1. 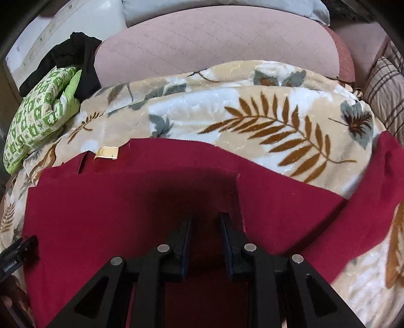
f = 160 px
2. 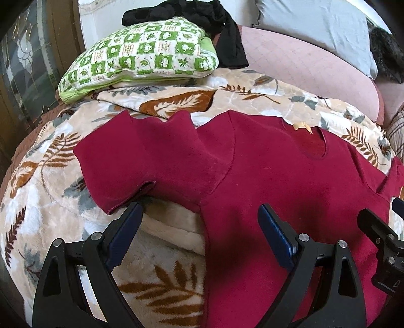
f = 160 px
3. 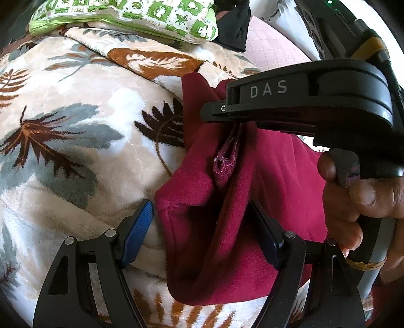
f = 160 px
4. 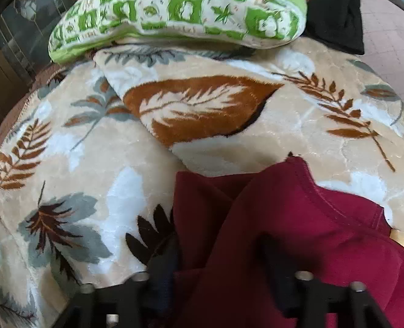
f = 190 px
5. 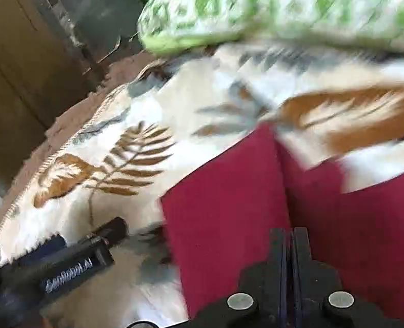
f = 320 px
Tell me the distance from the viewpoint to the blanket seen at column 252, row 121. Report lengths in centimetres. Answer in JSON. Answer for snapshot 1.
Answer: {"value_cm": 19.2}
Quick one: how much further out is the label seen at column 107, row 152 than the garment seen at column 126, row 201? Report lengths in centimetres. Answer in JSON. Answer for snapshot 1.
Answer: {"value_cm": 4.9}
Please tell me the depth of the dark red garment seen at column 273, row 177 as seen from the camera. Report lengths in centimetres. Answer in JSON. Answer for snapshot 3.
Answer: {"value_cm": 15.0}
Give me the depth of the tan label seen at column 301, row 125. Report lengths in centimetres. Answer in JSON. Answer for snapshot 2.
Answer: {"value_cm": 25.7}
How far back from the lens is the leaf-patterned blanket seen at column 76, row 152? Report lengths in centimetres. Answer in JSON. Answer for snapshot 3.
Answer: {"value_cm": 9.7}
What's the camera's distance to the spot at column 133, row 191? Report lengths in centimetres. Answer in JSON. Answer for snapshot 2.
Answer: {"value_cm": 14.8}
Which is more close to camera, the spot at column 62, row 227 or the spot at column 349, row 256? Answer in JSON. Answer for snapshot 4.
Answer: {"value": "spot at column 349, row 256"}
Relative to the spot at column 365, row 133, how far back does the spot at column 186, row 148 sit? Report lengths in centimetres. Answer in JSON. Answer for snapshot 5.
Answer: {"value_cm": 12.4}
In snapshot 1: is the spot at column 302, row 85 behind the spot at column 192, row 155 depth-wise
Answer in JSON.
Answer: {"value": true}
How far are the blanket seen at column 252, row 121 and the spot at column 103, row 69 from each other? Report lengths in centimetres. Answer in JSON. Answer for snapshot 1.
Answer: {"value_cm": 38.1}
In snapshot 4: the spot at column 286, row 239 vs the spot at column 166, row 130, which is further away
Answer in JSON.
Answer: {"value": "spot at column 166, row 130"}
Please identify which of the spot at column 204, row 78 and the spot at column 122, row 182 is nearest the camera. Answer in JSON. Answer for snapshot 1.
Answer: {"value": "spot at column 122, row 182"}
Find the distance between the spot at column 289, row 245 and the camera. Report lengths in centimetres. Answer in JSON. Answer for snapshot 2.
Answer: {"value_cm": 6.4}
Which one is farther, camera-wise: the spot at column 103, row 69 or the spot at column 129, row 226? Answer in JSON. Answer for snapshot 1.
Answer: {"value": "spot at column 103, row 69"}
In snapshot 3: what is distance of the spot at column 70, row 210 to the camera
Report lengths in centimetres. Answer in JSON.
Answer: {"value_cm": 7.3}
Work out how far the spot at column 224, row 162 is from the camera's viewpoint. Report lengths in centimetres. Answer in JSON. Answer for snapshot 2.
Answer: {"value_cm": 18.3}
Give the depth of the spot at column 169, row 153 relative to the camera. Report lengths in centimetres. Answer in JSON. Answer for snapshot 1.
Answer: {"value_cm": 16.9}
